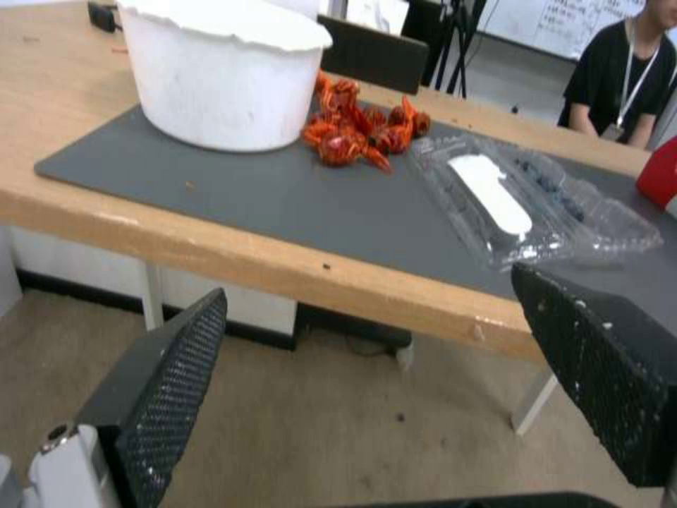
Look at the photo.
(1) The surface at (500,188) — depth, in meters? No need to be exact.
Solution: 0.35 meters, roughly.
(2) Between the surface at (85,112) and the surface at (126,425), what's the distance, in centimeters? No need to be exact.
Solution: It comes to 40 centimeters.
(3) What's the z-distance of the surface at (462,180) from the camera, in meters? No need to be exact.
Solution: Roughly 0.37 meters from the viewpoint.
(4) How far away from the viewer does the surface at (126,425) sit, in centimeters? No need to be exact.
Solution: About 7 centimeters.
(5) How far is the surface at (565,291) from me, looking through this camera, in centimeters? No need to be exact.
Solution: It's 9 centimeters away.
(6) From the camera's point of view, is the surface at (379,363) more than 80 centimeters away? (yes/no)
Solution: Yes
